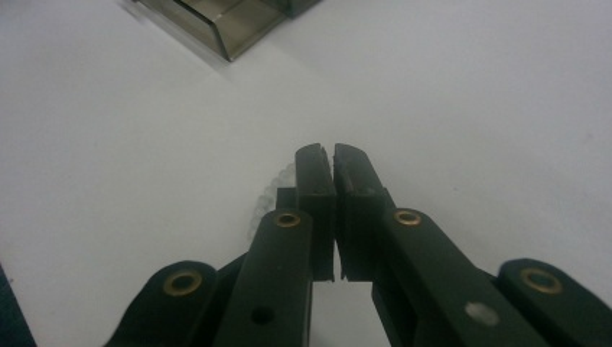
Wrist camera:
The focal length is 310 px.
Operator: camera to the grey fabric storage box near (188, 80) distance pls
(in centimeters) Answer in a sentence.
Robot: I can't spot any grey fabric storage box.
